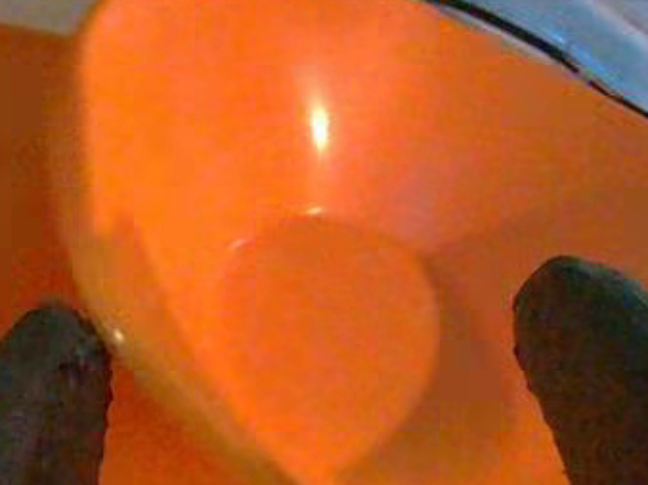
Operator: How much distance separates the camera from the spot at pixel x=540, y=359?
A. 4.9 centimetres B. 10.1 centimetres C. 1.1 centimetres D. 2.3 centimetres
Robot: B
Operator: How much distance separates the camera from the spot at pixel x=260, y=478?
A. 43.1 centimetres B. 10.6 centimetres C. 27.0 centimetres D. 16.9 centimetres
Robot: B
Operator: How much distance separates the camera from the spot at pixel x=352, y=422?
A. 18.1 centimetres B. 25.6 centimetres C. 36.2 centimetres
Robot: A
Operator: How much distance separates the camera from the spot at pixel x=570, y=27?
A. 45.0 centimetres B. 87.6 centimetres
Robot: A
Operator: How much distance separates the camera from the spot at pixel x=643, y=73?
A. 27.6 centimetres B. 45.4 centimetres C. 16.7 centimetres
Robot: B
